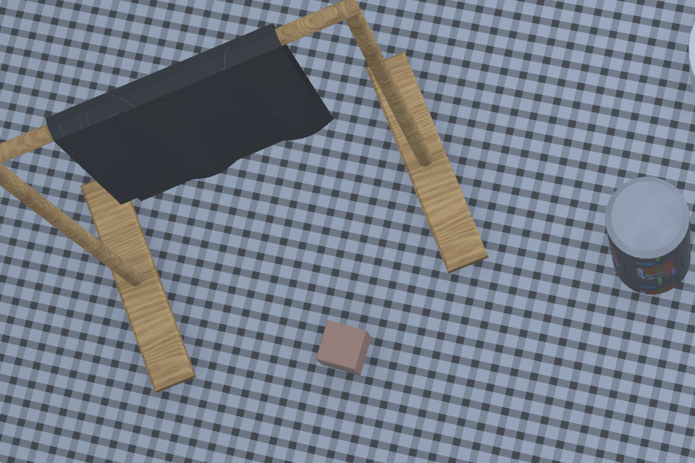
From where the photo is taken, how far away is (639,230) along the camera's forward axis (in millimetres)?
1424

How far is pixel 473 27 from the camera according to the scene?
5.279 ft

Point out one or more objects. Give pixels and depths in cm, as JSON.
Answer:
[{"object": "can", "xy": [649, 234], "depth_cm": 142.3}]

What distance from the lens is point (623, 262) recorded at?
1.47 meters

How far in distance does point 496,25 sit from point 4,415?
1.461 ft

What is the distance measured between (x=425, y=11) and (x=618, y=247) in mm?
278

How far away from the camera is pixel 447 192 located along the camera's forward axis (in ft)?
5.17

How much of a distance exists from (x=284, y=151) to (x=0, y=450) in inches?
11.50

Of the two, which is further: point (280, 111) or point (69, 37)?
point (69, 37)

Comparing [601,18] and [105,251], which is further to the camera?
[601,18]

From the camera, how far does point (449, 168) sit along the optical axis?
1.58 metres

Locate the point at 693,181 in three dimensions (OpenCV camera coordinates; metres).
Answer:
(0.239, -0.034, 1.561)

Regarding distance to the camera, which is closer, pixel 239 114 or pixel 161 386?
pixel 239 114

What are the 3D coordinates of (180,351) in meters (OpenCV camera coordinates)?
(-0.117, 0.084, 1.580)

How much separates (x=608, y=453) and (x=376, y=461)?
0.16 meters

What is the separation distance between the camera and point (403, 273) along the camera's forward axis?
5.182 feet

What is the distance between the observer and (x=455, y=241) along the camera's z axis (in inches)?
61.66

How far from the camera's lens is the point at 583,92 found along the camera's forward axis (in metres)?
1.59
